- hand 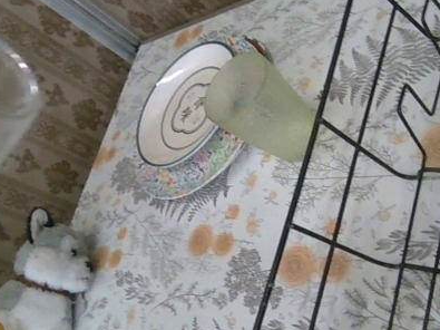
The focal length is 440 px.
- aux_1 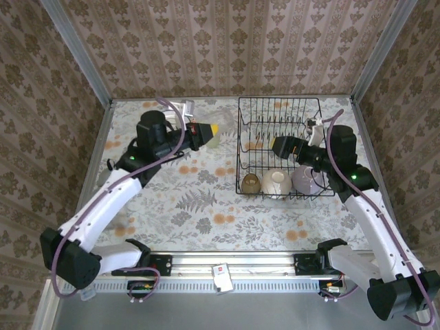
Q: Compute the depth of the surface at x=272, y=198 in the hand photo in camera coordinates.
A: Close to 0.483 m.
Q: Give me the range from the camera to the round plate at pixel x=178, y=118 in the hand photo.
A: Estimated at 0.642 m.
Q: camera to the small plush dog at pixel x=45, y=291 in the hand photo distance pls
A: It's about 0.616 m away.
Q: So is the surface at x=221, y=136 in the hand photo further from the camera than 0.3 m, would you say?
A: yes
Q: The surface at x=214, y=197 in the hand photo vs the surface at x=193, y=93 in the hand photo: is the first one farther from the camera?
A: no
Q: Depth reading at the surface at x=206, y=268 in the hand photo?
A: I'd estimate 0.507 m.
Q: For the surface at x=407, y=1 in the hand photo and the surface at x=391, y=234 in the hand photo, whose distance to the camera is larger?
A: The surface at x=407, y=1 in the hand photo sits farther back.
